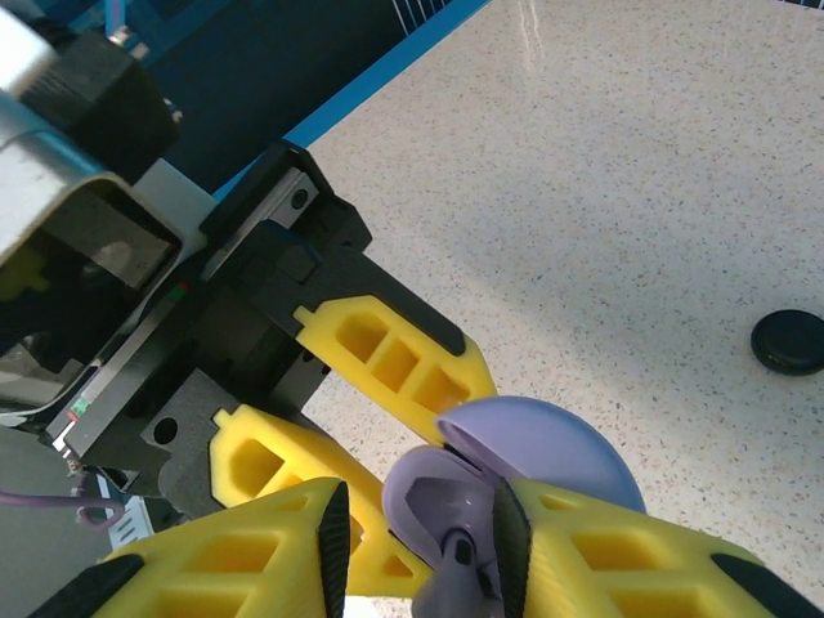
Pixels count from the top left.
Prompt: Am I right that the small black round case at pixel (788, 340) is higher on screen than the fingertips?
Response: Yes.

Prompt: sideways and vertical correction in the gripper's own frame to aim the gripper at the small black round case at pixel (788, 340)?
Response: Right by 0.259 m; down by 0.098 m.

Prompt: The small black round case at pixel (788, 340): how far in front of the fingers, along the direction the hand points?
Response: 0.237 m.

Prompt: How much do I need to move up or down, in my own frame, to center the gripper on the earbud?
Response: Down by 0.013 m.

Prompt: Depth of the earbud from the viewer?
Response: 0.094 m.

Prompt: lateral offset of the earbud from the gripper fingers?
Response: Right by 0.008 m.

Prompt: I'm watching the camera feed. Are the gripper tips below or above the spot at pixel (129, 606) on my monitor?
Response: Above.

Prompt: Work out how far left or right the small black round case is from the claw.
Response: Right by 0.259 m.

